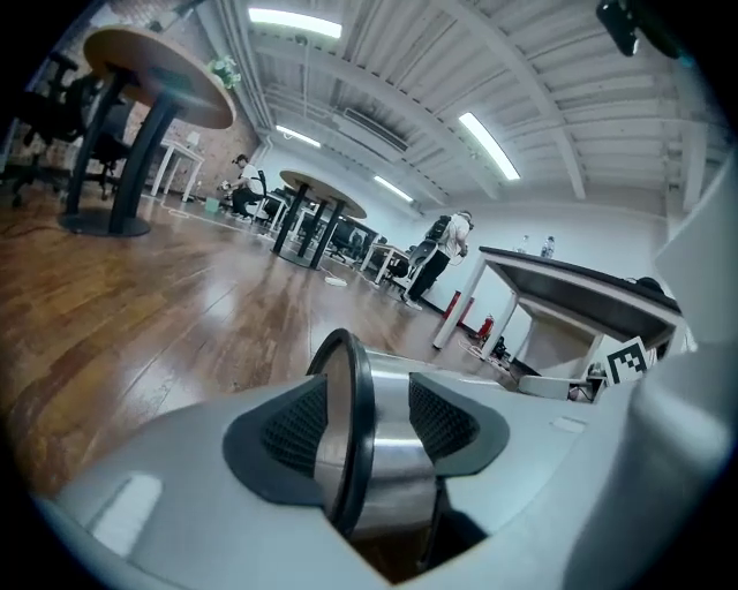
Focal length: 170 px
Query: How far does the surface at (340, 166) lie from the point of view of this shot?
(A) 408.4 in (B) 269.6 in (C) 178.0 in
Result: C
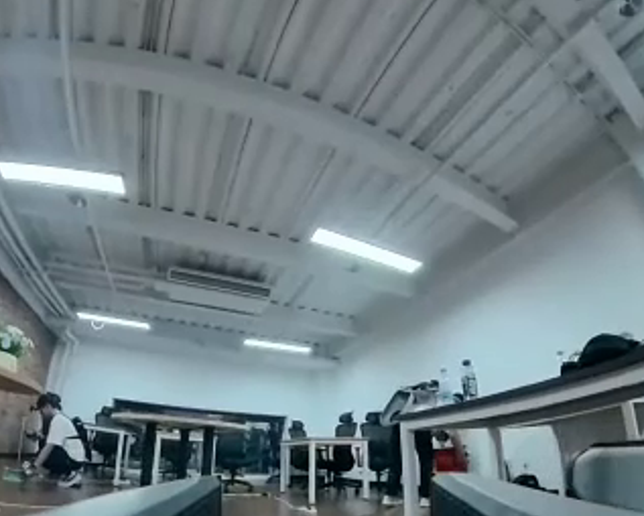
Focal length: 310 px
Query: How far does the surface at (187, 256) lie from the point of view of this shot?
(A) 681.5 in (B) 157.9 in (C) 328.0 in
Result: B
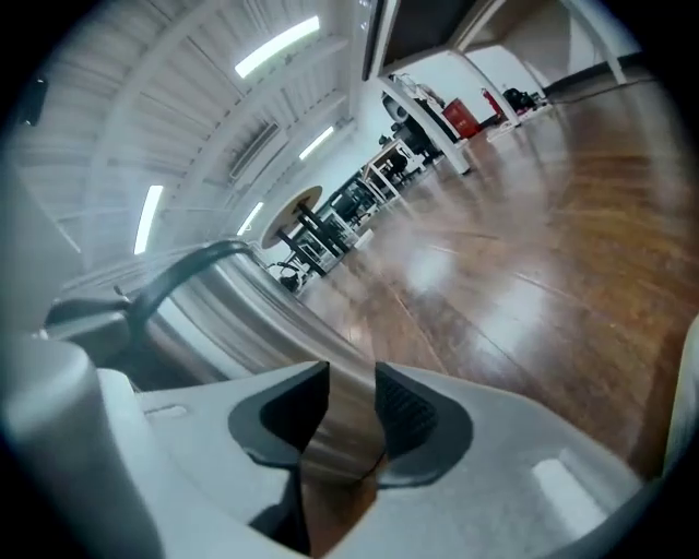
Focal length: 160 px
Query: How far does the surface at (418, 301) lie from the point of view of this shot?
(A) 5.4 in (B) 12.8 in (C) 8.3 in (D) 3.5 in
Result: B
